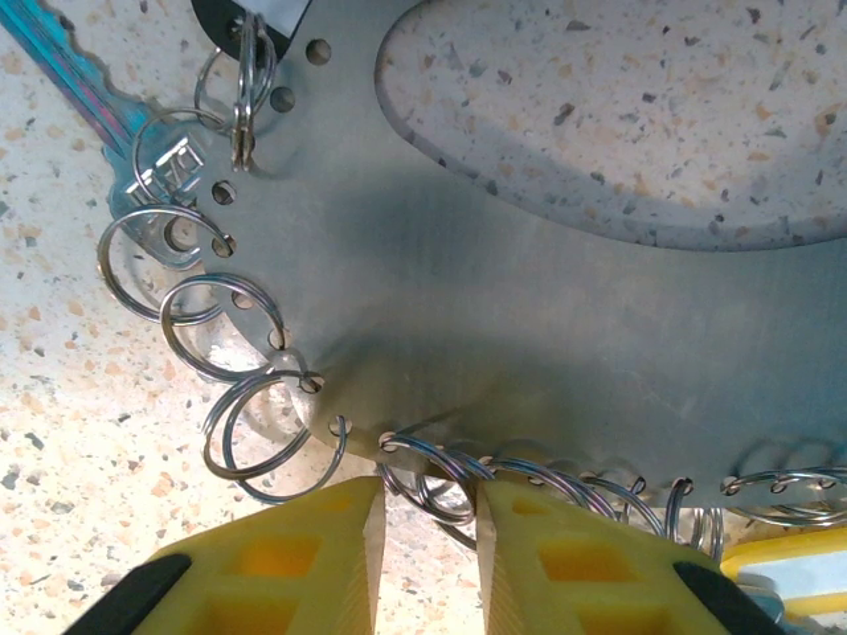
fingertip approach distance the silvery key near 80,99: 0.03 m
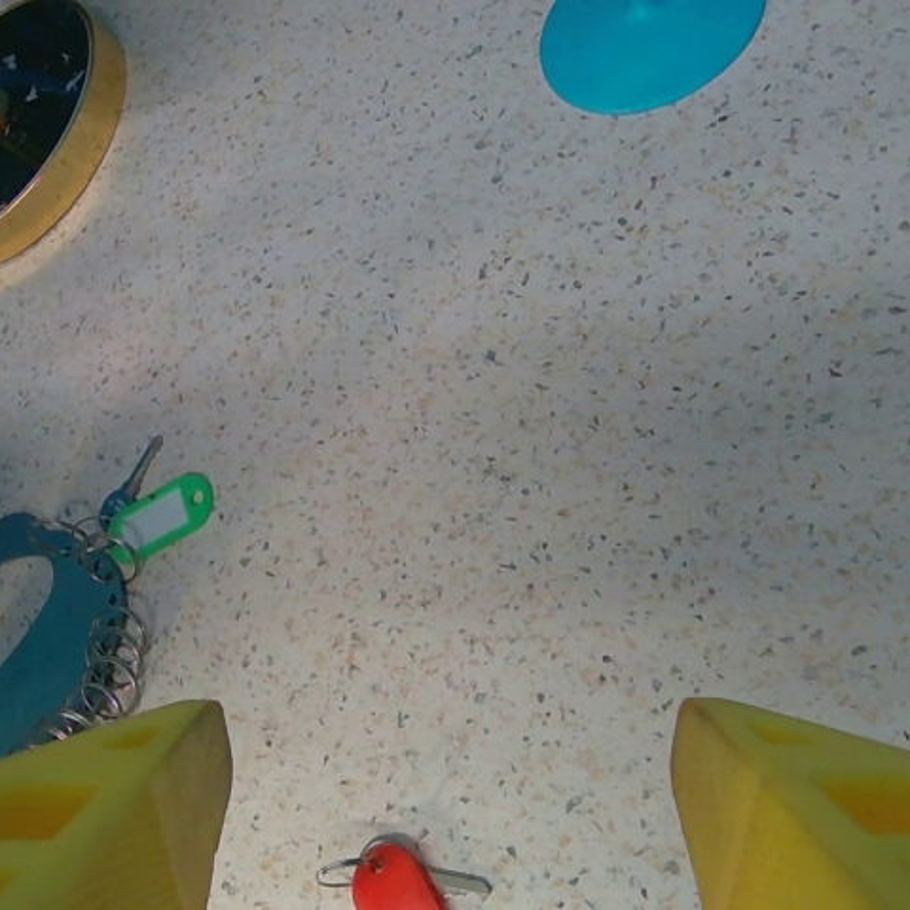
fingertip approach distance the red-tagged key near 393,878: 0.06 m
